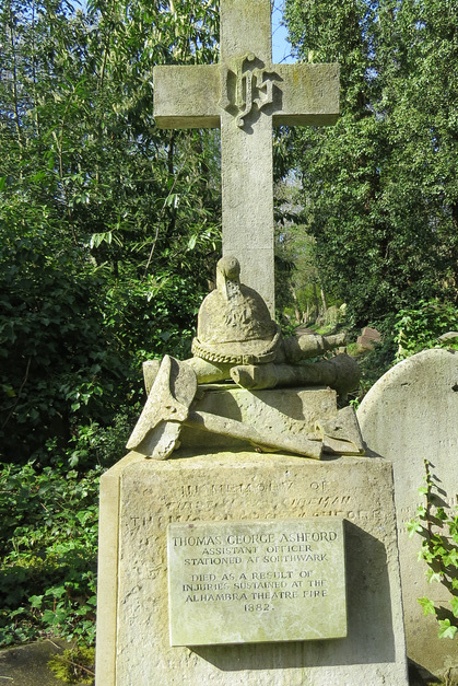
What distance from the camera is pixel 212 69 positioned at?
3722 millimetres

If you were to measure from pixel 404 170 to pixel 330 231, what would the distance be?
2337mm

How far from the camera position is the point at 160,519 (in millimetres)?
2110

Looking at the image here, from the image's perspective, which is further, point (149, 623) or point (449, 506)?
point (449, 506)

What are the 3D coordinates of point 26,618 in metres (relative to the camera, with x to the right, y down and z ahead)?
(-1.04, 1.42, 3.15)

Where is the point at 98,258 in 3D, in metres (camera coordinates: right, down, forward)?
(-1.56, -1.01, 7.44)

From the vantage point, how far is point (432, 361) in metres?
3.55

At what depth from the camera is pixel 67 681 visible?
2660 millimetres

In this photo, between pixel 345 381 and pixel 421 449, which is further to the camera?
pixel 421 449

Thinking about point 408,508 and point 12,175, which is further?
point 12,175

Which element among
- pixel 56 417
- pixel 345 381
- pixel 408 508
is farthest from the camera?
pixel 56 417

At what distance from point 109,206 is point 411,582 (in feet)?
18.2

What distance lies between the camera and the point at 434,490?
3.55 meters

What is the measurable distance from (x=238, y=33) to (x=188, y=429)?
2.60 m

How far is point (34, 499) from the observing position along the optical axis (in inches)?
163

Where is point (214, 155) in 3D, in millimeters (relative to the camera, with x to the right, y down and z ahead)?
(-245, -3279, 10883)

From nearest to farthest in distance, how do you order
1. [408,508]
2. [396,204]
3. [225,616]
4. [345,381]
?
[225,616], [345,381], [408,508], [396,204]

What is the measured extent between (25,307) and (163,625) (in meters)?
4.06

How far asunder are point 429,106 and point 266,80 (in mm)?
9087

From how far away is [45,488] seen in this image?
4188mm

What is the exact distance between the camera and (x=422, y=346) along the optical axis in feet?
19.2

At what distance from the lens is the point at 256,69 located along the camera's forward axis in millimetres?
3723

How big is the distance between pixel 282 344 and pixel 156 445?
64 cm
